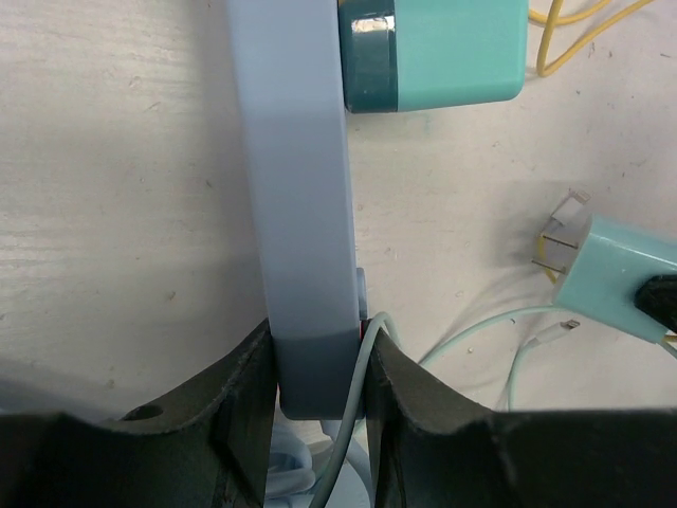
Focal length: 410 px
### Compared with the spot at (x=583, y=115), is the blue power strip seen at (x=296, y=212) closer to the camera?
Yes.

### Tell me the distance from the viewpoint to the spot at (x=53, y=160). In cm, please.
11.7 cm.

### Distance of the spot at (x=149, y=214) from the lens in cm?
13.2 cm.

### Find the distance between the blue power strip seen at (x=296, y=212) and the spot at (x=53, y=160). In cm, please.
7.3 cm.

